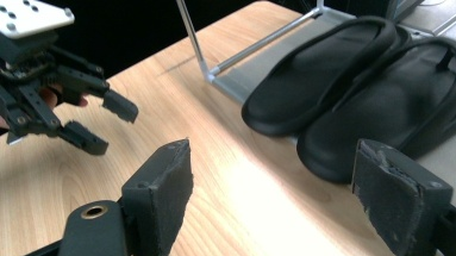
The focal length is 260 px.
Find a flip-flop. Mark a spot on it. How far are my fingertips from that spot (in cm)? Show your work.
Where the fingertips would meet: at (272, 157), depth: about 11.2 cm
Flip-flop: at (433, 86), depth: about 29.7 cm
Forward = object depth - fingertip depth = 29.7 - 11.2 = 18.5 cm
Right of the fingertips: about 20.2 cm
Down from the fingertips: about -7.2 cm
Distance = sqrt(forward^2 + right^2 + down^2) = sqrt(18.5^2 + 20.2^2 + (-7.2)^2) = 28.3 cm
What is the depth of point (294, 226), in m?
0.248
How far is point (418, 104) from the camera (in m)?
0.276
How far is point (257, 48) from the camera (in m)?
0.438
